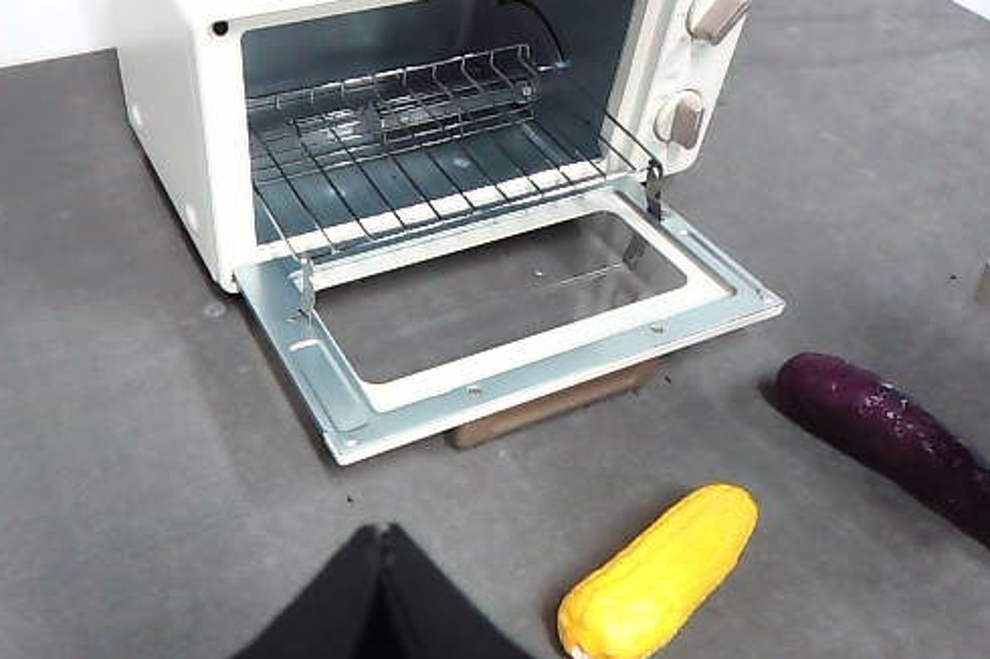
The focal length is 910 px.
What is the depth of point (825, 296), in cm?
62.4
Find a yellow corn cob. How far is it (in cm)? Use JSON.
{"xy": [627, 611], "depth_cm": 40.9}
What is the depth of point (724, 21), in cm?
55.7
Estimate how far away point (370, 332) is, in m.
0.58
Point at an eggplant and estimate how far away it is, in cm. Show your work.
Pixel: (829, 395)
Endpoints: (887, 475), (928, 412)
Span in the image = sqrt((928 - 887)^2 + (475 - 412)^2) = 75 px
Real span: about 4.0 cm
Distance from the camera = focal length * real span / span in the image = 910 * 4.0 / 75 = 48.5 cm
